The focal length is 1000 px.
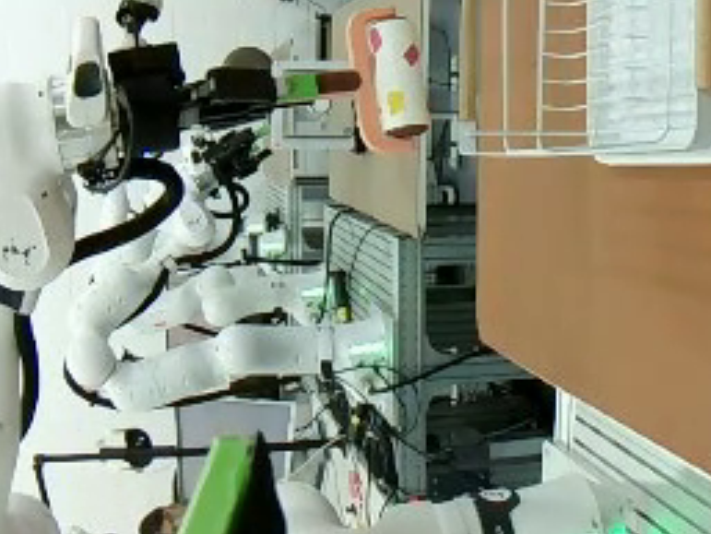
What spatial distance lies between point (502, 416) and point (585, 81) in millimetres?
1658

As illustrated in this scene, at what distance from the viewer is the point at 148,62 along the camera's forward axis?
84.3 cm

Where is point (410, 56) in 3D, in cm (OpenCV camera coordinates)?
(4.7, -18.9, 89.3)

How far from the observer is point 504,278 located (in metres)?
1.251

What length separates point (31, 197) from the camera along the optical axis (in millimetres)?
790

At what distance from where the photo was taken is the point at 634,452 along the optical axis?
1.071 meters

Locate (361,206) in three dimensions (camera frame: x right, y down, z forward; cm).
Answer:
(1.2, -15.8, 262.4)

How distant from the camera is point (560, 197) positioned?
1.061 metres

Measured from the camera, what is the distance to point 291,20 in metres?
3.874

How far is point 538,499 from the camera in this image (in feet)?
3.722

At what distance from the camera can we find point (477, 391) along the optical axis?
2.503 meters

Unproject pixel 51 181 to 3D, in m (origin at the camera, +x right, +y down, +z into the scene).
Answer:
(-0.253, -0.067, 0.803)

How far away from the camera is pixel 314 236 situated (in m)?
3.323
